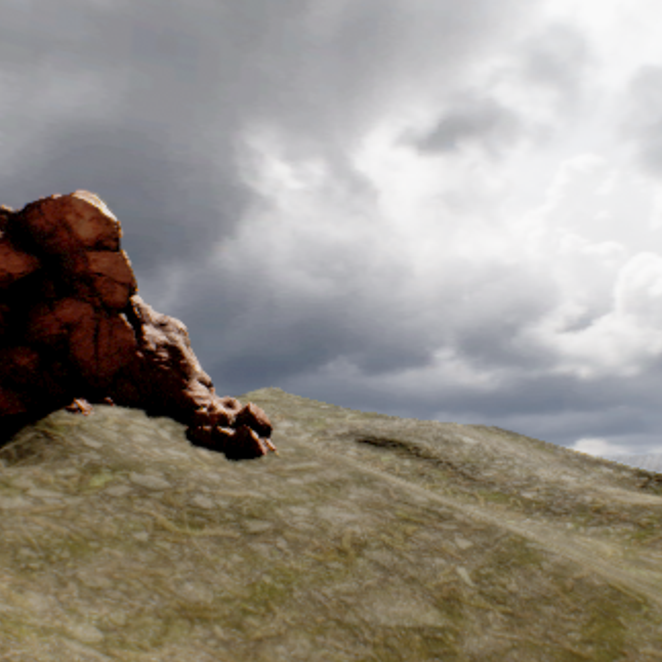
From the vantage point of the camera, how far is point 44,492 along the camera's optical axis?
17595 millimetres

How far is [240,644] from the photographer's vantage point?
533 inches

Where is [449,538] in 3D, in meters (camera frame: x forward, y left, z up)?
(20.16, -3.74, -6.31)

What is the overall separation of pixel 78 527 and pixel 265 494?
6.02 metres

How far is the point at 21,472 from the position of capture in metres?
18.4

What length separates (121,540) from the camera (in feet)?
53.5

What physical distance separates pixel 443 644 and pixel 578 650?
341cm

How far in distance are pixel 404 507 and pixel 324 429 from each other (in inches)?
1238

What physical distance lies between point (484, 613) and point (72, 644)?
969cm

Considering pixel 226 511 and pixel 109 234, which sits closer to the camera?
pixel 226 511

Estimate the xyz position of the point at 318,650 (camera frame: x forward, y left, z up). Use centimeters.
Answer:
(1395, 16, -654)

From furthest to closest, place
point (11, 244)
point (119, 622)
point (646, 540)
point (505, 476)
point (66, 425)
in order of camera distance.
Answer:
point (505, 476)
point (646, 540)
point (11, 244)
point (66, 425)
point (119, 622)

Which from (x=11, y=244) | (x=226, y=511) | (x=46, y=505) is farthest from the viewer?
(x=11, y=244)

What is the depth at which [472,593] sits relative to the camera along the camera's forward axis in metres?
17.4

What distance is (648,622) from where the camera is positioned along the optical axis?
17.2 metres

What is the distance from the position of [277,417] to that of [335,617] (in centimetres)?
3953

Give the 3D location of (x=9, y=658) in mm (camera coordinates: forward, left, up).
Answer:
(10064, 4465, -4615)

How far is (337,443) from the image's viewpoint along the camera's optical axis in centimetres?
4857

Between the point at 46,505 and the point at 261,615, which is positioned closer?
the point at 261,615

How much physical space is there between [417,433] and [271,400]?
3223 cm

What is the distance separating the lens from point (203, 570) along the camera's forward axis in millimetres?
15906

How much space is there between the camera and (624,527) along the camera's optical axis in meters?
34.0

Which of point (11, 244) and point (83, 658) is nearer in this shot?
point (83, 658)
